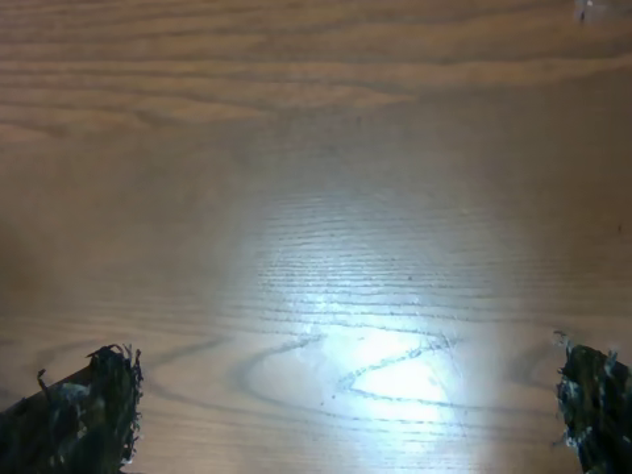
Input: what's the real distance the point at column 191, row 196 to the point at column 149, row 449
Output: ~265 millimeters
Input: what's the real distance the point at column 175, row 48 to the point at column 594, row 111
Output: ~289 millimeters
Input: what's the real distance the point at column 597, row 77 to the point at column 162, row 450
Output: ~481 millimeters
Input: Compare the point at column 162, row 450 with the point at column 460, row 262: which one is closer to the camera?
Output: the point at column 460, row 262
Input: How far into the scene is the point at column 594, row 111, counting from the camera?
Output: ~263 millimeters
Input: Is the point at column 191, row 196 more in the foreground than the point at column 149, row 449? Reply YES or NO.
Output: YES
Input: Depth to the point at column 597, row 77, please.
Output: ~258 millimeters
